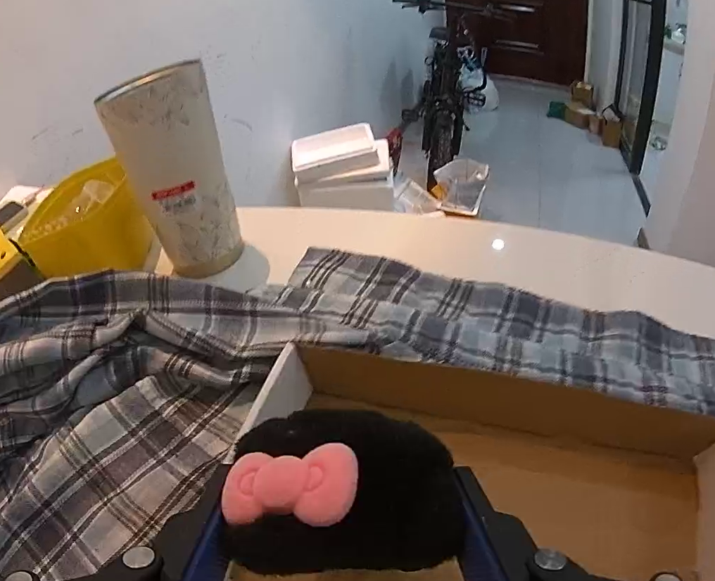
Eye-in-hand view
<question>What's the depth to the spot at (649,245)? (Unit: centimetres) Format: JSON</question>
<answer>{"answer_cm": 140.7}</answer>
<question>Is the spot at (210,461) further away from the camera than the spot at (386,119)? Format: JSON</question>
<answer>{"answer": false}</answer>
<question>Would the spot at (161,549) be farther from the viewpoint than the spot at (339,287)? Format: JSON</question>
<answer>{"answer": false}</answer>
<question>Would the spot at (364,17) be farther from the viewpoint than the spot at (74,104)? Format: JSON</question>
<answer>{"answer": true}</answer>
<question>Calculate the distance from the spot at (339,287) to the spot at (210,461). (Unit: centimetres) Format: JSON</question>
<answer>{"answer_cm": 15.2}</answer>
